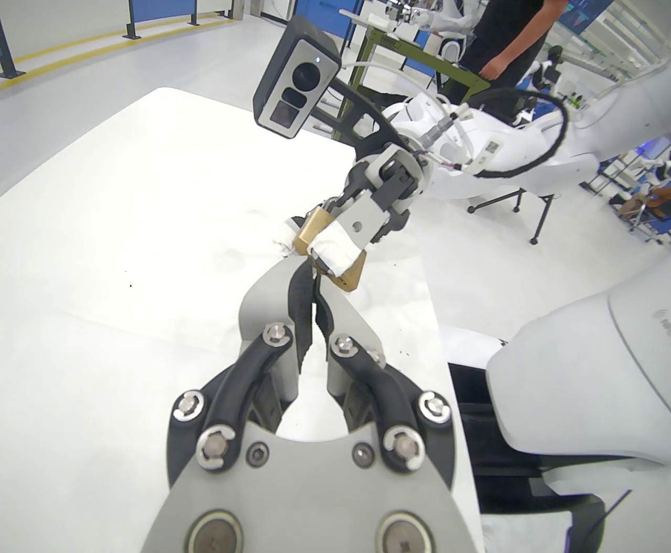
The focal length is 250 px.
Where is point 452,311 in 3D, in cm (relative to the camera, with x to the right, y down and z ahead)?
(72.5, 17.2, 132.5)

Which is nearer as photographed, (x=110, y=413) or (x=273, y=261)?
(x=110, y=413)

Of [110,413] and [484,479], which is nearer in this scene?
[110,413]

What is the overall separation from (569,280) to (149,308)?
9.357ft

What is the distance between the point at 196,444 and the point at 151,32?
4.00 m

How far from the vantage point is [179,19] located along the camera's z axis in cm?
293.2

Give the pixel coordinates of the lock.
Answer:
[351, 274]

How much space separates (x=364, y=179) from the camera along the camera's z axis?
150 mm

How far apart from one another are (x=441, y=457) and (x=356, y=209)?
10.9 centimetres

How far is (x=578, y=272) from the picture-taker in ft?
6.98

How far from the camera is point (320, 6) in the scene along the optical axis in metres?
3.81

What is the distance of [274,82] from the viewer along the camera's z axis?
0.516 ft

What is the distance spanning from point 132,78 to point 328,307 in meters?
2.74

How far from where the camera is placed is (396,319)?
1.117 feet

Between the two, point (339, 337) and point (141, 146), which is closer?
point (339, 337)

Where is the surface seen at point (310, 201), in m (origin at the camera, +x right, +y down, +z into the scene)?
(-0.012, -0.138, 0.443)

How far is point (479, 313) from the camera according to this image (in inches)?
54.48

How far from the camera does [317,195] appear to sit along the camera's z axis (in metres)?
0.46
